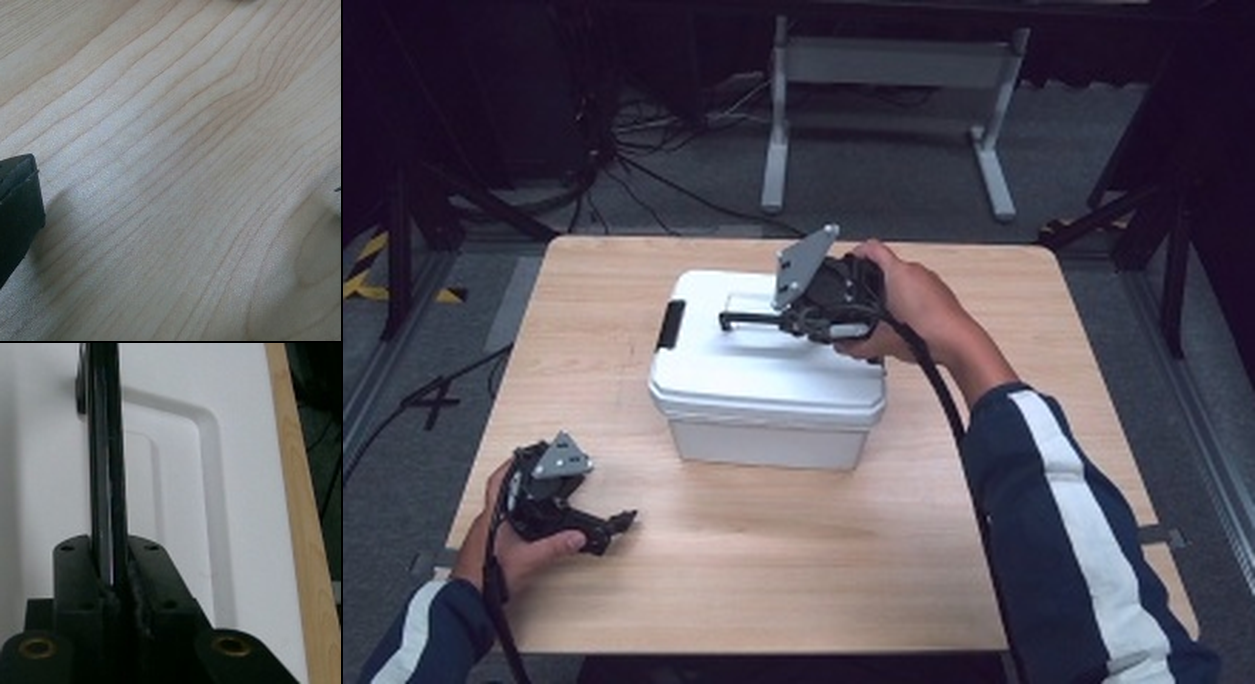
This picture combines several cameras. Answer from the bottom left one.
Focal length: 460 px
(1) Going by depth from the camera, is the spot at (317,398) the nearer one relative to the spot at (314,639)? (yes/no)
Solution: No.
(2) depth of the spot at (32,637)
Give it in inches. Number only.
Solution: 2.7
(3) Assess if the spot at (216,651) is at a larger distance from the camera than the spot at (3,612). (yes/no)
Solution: No.
